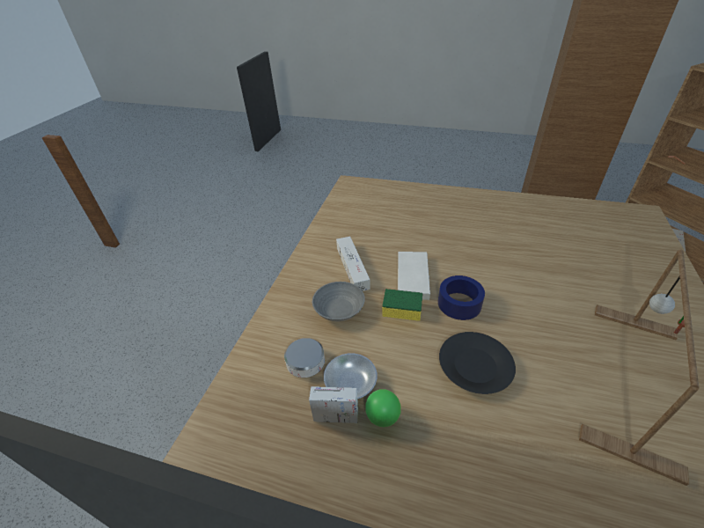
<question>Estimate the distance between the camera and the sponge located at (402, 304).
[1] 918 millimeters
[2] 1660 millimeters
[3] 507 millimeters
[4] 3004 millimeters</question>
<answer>[1] 918 millimeters</answer>
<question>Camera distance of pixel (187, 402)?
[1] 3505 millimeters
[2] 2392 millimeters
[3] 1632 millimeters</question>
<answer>[3] 1632 millimeters</answer>
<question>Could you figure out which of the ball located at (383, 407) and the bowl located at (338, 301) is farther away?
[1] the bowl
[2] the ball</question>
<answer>[1] the bowl</answer>
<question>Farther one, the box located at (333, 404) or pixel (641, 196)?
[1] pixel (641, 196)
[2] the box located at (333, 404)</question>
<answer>[1] pixel (641, 196)</answer>
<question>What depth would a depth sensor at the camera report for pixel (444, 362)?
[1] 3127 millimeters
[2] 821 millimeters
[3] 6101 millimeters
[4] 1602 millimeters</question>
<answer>[2] 821 millimeters</answer>
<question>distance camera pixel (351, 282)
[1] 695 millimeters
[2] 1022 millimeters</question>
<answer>[2] 1022 millimeters</answer>
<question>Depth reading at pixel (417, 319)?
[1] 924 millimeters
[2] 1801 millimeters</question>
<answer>[1] 924 millimeters</answer>
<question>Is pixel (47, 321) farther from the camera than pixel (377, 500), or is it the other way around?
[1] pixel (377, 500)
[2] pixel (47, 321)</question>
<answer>[2] pixel (47, 321)</answer>
